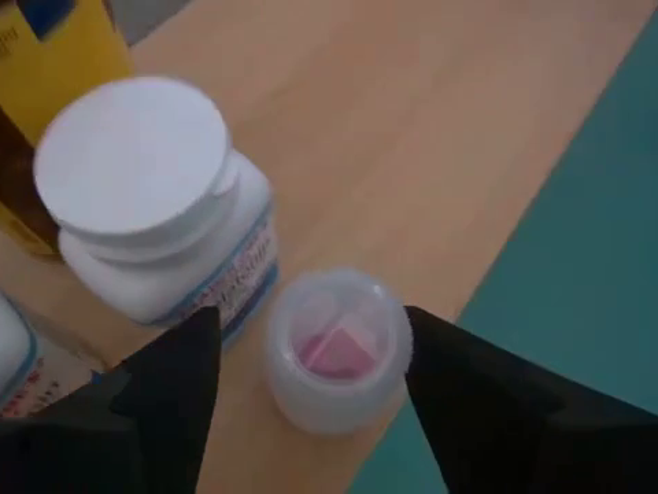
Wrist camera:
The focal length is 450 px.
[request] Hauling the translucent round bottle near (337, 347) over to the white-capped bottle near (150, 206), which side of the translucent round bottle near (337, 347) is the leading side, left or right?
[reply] left
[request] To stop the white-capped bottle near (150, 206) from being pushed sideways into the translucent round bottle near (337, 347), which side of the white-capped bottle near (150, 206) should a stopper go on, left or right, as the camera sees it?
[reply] right
